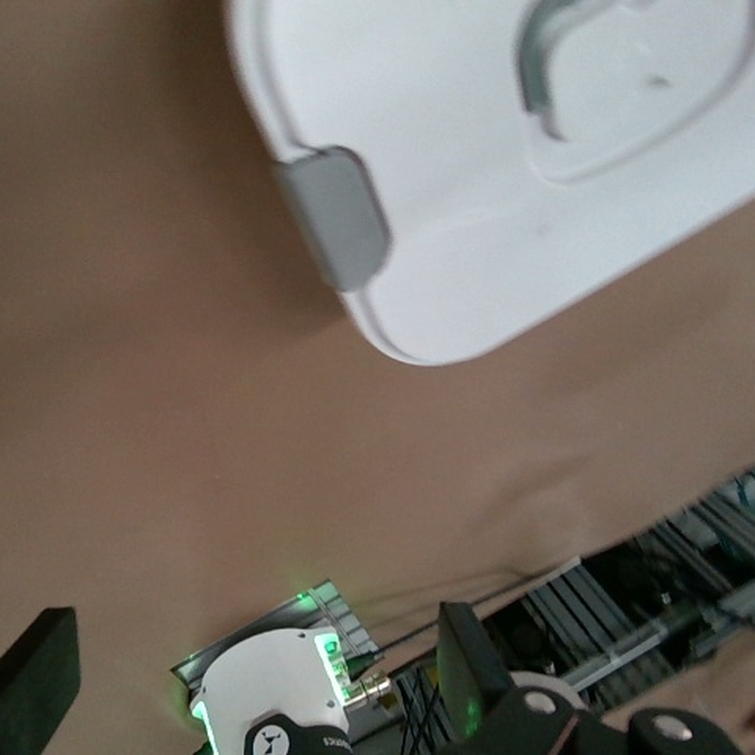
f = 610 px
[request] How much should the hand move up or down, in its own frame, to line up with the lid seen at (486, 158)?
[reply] Up: 15.3 centimetres.
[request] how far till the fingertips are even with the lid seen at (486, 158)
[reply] 11.9 centimetres.
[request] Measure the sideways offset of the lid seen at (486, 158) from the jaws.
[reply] Right: 9.3 centimetres.
